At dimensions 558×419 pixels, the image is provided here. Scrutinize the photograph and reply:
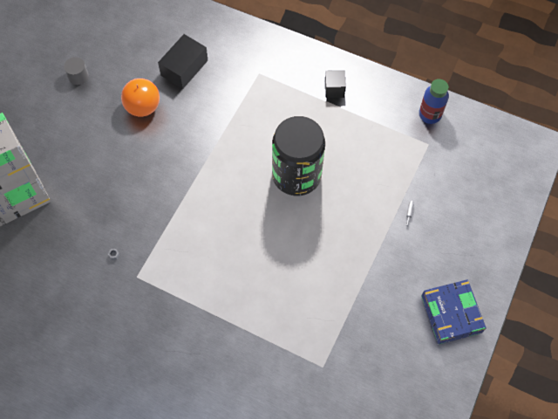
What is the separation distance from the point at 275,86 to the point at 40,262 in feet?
1.707

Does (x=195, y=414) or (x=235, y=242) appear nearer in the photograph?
(x=195, y=414)

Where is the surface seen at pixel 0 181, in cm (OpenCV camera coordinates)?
(-43.4, -4.4, 128.2)

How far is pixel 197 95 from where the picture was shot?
1503 millimetres

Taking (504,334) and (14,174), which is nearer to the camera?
(14,174)

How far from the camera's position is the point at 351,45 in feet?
8.472

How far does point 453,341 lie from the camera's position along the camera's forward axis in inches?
51.81

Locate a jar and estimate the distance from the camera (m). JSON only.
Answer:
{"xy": [297, 155], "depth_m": 1.301}

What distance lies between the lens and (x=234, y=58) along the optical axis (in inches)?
60.53

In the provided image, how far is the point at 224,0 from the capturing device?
2651mm

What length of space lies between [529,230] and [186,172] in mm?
599

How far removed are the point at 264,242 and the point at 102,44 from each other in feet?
1.661

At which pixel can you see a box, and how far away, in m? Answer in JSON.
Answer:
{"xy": [453, 312], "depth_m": 1.306}

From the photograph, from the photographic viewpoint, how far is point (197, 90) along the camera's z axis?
1508 mm

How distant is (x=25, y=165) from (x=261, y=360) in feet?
1.570

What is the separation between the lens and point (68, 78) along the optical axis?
59.13 inches

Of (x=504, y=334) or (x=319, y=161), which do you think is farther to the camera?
(x=504, y=334)

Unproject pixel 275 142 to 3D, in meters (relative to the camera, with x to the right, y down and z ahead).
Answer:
(-0.005, -0.106, 1.311)

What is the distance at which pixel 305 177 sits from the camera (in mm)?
1354
